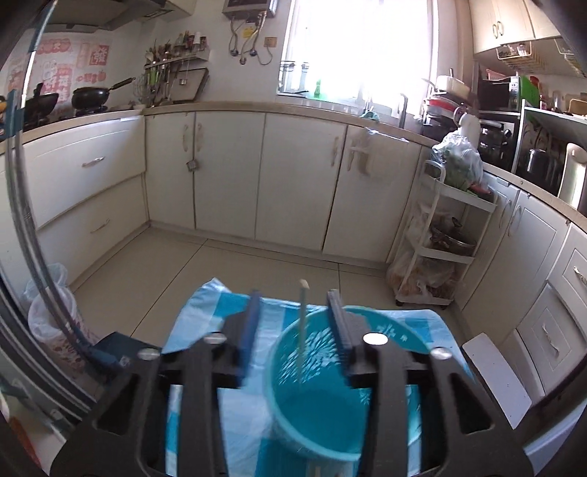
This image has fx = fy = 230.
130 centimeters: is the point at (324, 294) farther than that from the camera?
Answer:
Nope.
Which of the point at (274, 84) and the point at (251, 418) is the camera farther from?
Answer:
The point at (274, 84).
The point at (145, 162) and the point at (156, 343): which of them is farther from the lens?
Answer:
The point at (145, 162).
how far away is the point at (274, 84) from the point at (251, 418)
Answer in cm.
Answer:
164.9 centimeters.
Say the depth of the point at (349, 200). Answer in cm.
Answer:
104.8 centimeters.
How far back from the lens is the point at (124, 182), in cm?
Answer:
95.1 centimeters.
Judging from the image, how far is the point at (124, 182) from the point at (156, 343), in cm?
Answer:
85.7 centimeters.
